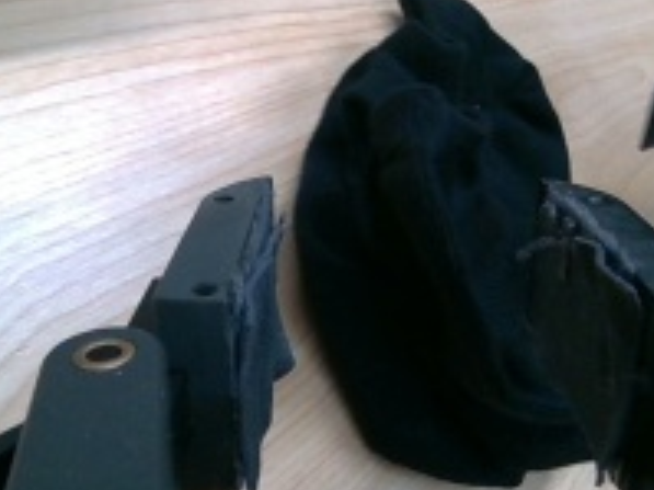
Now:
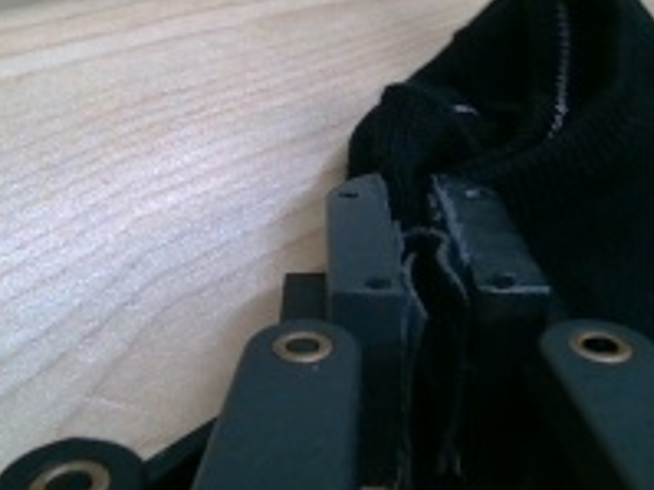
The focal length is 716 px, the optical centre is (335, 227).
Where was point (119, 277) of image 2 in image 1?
[10, 326]
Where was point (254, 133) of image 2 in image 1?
[132, 190]
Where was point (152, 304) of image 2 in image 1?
[41, 349]
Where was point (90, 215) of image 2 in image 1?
out of view
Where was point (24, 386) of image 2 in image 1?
out of view
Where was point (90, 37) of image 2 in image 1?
out of view
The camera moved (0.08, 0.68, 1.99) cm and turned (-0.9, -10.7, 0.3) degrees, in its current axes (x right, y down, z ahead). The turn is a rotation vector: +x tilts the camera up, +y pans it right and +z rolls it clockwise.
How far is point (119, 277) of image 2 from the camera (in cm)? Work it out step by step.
Match in image 1: (10, 326)
Lens distortion: small
Corrected for the turn = (10, 326) rotated by (0.9, 10.7, -0.3) degrees = (161, 310)
Shift in x = 161 − 119 = 42 px
Pixels from centre = 161 − 335 = -174 px
Depth = (focal length × move right − pixels from centre × move ahead) ÷ shift = (716 × 0.08 − (-174) × 1.99) ÷ 42 = (57.28 − (-346.26)) ÷ 42 = 403.54 ÷ 42 = 9.6 cm
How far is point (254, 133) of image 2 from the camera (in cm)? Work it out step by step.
Match in image 1: (132, 190)
Lens distortion: small
Corrected for the turn = (132, 190) rotated by (0.9, 10.7, -0.3) degrees = (270, 181)
Shift in y = 181 − 133 = 48 px
Pixels from centre = 181 − 227 = -46 px
Depth = (focal length × move down − pixels from centre × move ahead) ÷ shift = (716 × 0.68 − (-46) × 1.99) ÷ 48 = (486.88 − (-91.54)) ÷ 48 = 578.42 ÷ 48 = 12.1 cm
